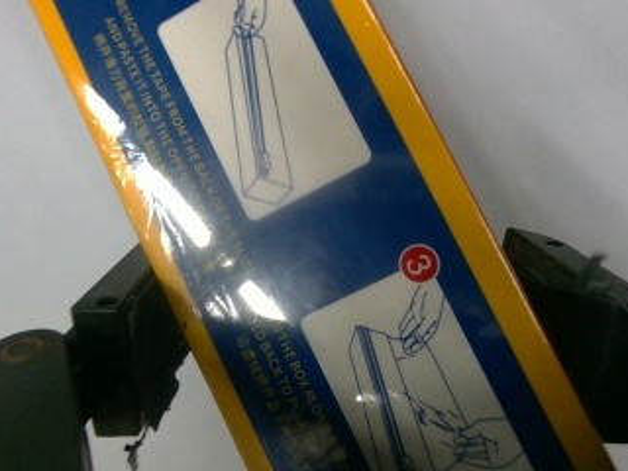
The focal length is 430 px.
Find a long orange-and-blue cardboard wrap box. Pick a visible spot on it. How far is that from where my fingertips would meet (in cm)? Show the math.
Where the fingertips would meet: at (337, 260), depth ≈ 11.2 cm
Long orange-and-blue cardboard wrap box: at (381, 367), depth ≈ 7.2 cm
Ahead = object depth − fingertip depth = 7.2 − 11.2 = -4.0 cm
Right of the fingertips ≈ 0.4 cm
Down from the fingertips ≈ 1.6 cm
Total distance = √(ahead² + right² + down²) = √((-4.0)² + 0.4² + 1.6²) = 4.3 cm
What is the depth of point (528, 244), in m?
0.089
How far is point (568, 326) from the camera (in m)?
0.076
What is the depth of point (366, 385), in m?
0.073
